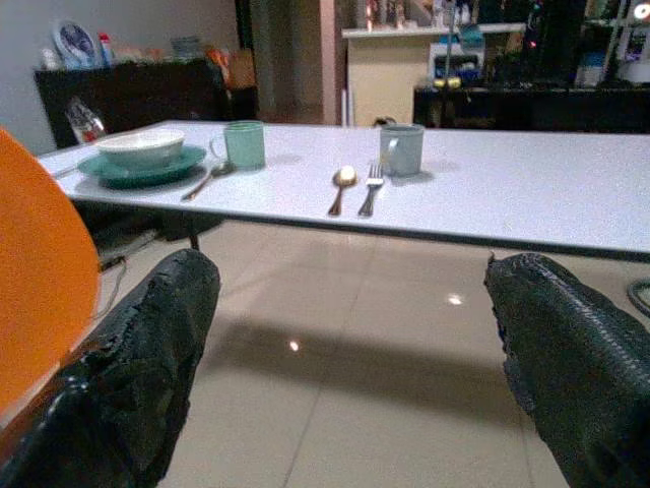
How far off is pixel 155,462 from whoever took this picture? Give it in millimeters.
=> 70
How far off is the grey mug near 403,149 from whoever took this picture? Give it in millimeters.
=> 702
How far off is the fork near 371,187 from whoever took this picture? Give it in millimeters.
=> 671
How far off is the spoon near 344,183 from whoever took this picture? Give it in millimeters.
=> 682
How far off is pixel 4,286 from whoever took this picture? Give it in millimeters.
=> 264
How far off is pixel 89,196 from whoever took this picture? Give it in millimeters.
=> 693
